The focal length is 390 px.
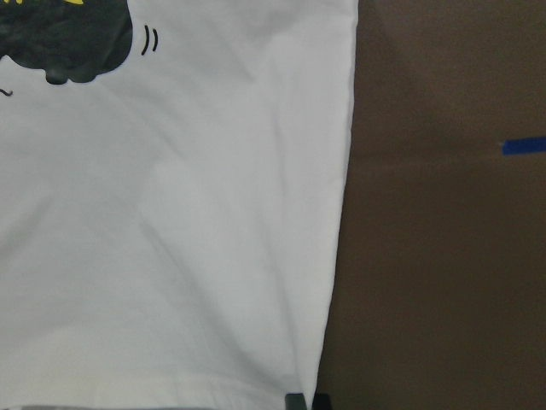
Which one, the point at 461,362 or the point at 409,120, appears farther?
the point at 461,362

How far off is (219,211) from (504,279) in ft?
0.701

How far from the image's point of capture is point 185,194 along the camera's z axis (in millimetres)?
305

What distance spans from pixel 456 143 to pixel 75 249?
311mm

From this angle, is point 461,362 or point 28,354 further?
point 28,354

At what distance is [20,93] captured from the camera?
33.4cm

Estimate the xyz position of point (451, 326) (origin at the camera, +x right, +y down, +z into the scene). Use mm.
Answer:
(138, 95, 306)

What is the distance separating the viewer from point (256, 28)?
0.277 metres

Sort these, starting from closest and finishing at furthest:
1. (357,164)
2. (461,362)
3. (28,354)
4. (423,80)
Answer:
(423,80)
(357,164)
(461,362)
(28,354)

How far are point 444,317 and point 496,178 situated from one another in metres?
0.113

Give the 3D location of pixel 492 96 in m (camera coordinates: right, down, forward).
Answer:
(0.141, -0.070, 0.255)

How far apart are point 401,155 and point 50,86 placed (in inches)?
11.25

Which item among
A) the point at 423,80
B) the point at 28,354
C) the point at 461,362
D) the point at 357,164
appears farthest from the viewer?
the point at 28,354

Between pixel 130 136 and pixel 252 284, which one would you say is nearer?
pixel 252 284

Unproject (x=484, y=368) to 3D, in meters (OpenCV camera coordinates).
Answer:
(0.165, 0.129, 0.309)

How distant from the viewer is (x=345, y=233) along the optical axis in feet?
0.999

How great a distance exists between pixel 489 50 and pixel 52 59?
324mm

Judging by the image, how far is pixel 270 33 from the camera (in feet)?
0.901

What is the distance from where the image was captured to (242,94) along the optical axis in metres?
0.289

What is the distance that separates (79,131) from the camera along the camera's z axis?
32.9 cm

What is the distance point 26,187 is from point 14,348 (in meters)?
0.139

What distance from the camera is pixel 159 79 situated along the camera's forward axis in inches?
11.93

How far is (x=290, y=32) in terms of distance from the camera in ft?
0.889
